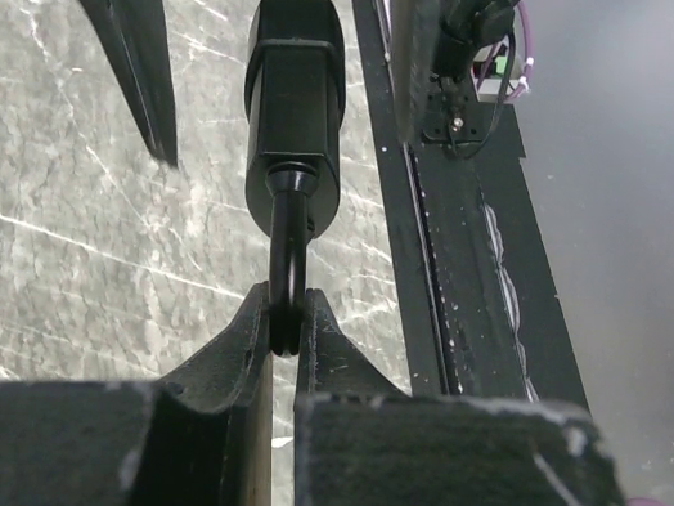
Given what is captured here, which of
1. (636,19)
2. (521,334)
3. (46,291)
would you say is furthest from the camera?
(636,19)

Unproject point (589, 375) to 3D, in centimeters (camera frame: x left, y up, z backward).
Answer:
(-22.6, -10.9, -46.0)

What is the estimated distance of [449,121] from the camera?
0.51 meters

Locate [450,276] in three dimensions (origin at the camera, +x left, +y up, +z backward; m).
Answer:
(-0.103, -0.021, -0.464)

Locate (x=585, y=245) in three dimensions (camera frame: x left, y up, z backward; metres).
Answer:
(-0.246, 0.008, -0.507)

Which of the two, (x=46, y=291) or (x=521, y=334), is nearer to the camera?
(x=46, y=291)

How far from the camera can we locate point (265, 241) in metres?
0.44

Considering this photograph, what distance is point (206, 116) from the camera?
463 millimetres

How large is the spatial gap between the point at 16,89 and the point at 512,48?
19.23 inches

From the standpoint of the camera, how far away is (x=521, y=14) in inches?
23.50

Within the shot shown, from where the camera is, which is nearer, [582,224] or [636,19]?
[582,224]

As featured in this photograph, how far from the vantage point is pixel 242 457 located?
0.189 feet

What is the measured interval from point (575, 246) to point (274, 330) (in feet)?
1.53

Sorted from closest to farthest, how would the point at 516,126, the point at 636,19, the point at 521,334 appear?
the point at 521,334 < the point at 516,126 < the point at 636,19

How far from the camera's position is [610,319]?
485 mm

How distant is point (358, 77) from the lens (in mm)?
517

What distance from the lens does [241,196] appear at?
44.5 centimetres

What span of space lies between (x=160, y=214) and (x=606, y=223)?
437mm

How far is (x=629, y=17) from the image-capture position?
2.103 ft

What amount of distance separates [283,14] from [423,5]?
36 millimetres

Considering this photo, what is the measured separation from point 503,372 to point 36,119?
464mm

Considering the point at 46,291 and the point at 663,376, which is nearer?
the point at 46,291

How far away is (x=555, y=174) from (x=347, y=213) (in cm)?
23.0
